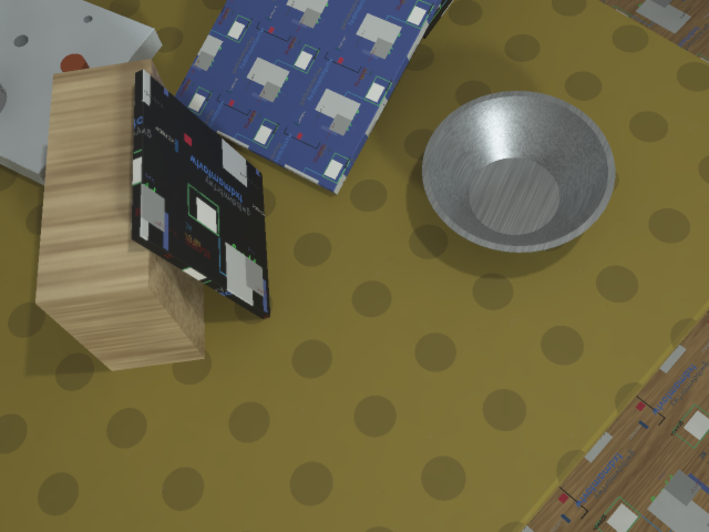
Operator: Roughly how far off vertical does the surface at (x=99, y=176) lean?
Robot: About 90°
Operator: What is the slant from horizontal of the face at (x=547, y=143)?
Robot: About 50°
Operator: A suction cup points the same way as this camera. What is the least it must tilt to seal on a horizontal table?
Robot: About 27°
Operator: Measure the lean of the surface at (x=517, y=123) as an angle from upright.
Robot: About 38°
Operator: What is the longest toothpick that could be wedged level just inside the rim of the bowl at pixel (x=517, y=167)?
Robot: About 9.3 centimetres
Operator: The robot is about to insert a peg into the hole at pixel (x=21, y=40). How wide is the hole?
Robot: About 1.0 centimetres
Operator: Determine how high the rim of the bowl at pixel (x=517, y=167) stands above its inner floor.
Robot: About 2.8 centimetres
